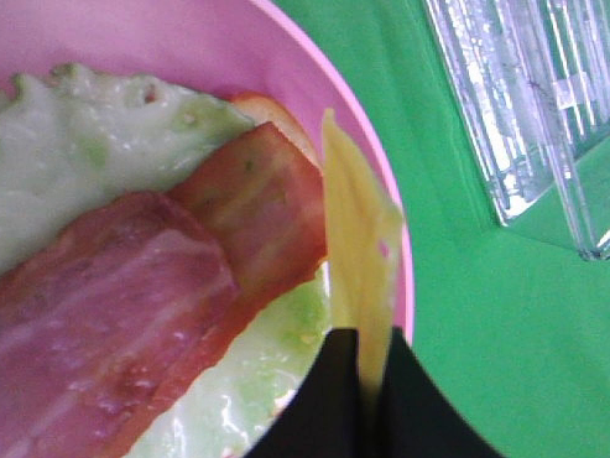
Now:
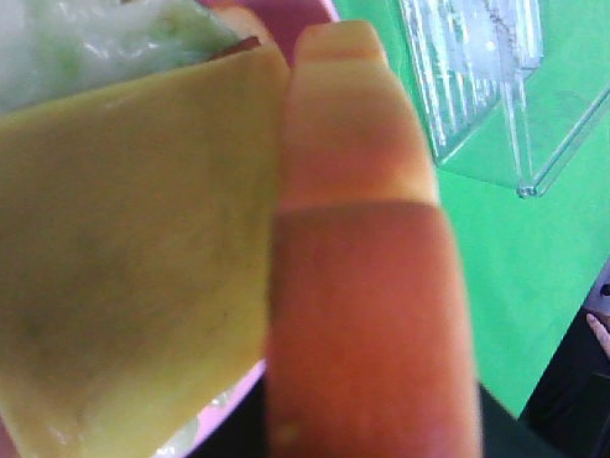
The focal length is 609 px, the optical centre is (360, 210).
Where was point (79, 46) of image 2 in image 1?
[107, 141]
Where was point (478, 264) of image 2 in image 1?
[564, 330]
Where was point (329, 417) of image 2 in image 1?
moved
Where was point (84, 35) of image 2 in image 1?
[111, 132]
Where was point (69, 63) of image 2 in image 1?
[97, 157]
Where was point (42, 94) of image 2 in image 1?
[73, 183]
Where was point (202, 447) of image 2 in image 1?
on the gripper
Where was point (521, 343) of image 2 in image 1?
out of view
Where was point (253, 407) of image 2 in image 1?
on the gripper
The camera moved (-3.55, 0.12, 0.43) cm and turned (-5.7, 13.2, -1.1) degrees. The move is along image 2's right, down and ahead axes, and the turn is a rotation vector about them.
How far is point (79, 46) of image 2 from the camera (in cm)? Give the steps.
Match in image 1: (107, 141)
Lens distortion: small
Corrected for the turn = (107, 141) rotated by (5.7, -13.2, 1.1) degrees = (-83, 57)
Disparity in x = -83 - 79 = -162 px
Pixels from centre = -83 - 360 = -443 px
Depth = (focal length * move right - pixels from centre * move ahead) / disparity = (609 * (-3.55) - (-443) * 0.43) / (-162) = (-2161.95 - (-190.49)) / (-162) = -1971.46 / (-162) = 12.2 cm
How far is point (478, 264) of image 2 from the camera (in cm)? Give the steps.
Match in image 1: (564, 330)
Lens distortion: small
Corrected for the turn = (564, 330) rotated by (5.7, -13.2, 1.1) degrees = (413, 266)
Disparity in x = 413 - 478 = -65 px
Pixels from centre = 413 - 360 = 53 px
Depth = (focal length * move right - pixels from centre * move ahead) / disparity = (609 * (-3.55) - 53 * 0.43) / (-65) = (-2161.95 - 22.79) / (-65) = -2184.74 / (-65) = 33.6 cm
